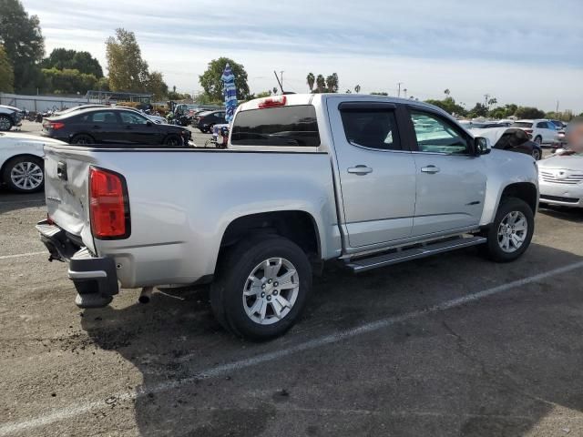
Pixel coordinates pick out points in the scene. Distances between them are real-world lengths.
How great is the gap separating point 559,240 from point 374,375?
516cm

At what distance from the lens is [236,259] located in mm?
3451

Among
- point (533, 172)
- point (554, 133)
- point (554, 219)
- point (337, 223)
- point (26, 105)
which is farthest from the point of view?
point (26, 105)

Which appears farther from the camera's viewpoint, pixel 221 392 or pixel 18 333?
pixel 18 333

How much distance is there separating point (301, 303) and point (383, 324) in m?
0.79

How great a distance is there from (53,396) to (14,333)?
1.07m

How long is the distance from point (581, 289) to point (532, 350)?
5.97ft

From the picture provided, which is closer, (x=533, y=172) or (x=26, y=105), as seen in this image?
(x=533, y=172)

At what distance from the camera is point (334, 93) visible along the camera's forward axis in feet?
14.3

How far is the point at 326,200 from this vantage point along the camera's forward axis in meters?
3.91

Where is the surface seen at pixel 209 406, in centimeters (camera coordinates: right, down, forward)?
(-50, 116, 291)

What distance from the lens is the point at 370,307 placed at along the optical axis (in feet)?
14.6

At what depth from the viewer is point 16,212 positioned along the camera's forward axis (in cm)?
783

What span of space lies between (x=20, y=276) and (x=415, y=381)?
13.6ft

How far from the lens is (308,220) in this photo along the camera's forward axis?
3.99 metres

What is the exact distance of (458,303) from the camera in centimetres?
455

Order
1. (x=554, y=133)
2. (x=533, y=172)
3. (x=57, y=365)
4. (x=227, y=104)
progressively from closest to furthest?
(x=57, y=365) < (x=533, y=172) < (x=227, y=104) < (x=554, y=133)

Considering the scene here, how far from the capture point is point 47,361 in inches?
132

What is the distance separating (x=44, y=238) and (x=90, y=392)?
55.5 inches

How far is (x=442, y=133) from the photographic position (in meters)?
5.11

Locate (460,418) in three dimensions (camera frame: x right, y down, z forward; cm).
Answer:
(102, 120, 283)

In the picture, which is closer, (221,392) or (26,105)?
(221,392)

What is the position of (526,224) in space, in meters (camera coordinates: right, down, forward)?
(2.92, 0.07, 5.86)
